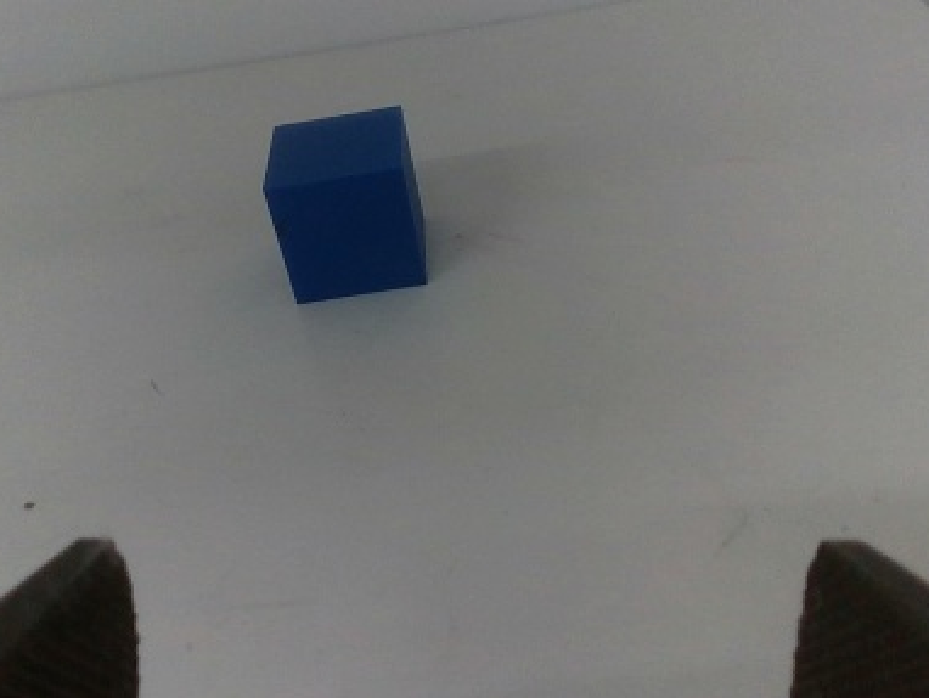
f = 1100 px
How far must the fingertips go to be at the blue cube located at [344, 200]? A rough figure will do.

about 29 cm

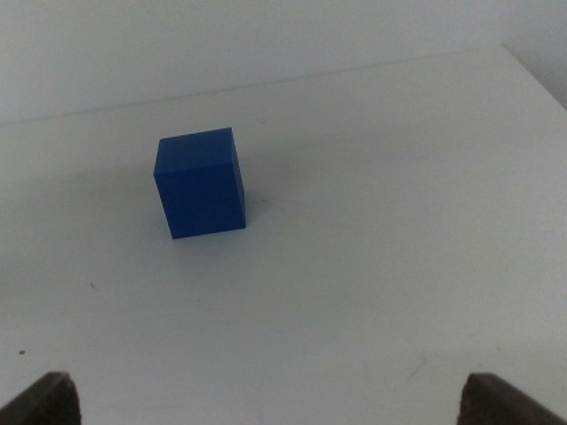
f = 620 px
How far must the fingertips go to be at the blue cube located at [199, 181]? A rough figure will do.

about 29 cm

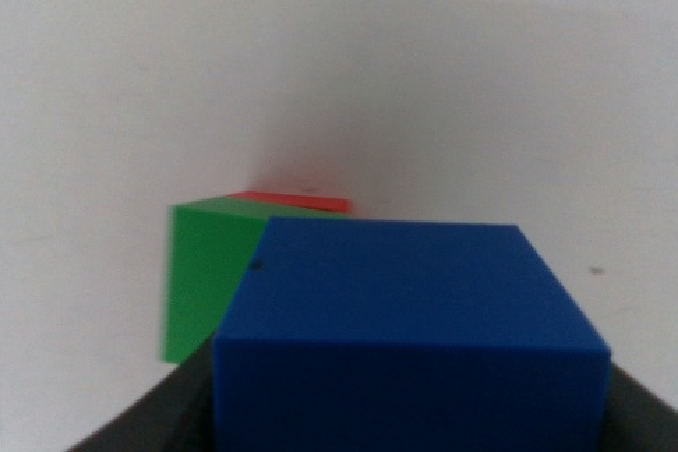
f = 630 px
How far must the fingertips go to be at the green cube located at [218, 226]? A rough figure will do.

about 8 cm

